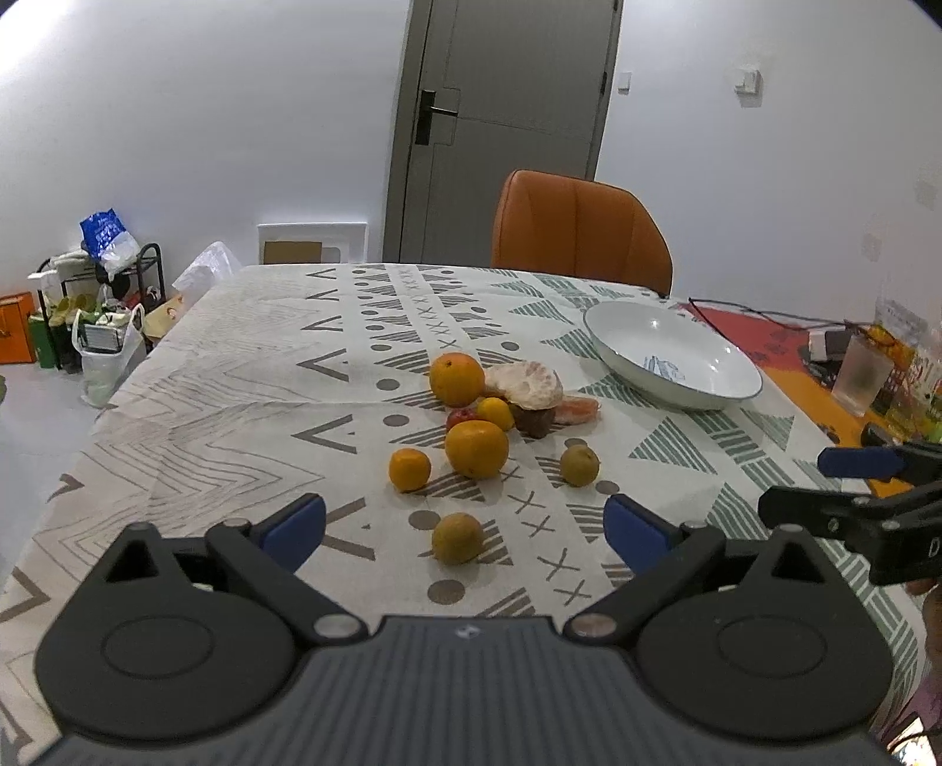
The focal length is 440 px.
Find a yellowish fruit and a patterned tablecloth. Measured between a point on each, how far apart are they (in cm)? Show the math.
Yellowish fruit: pixel (458, 538), depth ~ 21.2 cm
Patterned tablecloth: pixel (236, 413), depth ~ 28.7 cm
Gap across the image ~ 17.3 cm
Depth gap = 28.7 - 21.2 = 7.5 cm
Total distance = sqrt(gap across the image**2 + depth gap**2) = sqrt(17.3**2 + 7.5**2) = 18.9 cm
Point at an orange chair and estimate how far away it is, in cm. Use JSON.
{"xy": [580, 236], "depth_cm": 94.2}
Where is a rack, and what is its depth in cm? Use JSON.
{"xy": [100, 295], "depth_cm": 132.5}
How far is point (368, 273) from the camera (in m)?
0.572
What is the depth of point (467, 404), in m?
0.327
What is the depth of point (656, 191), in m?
1.361
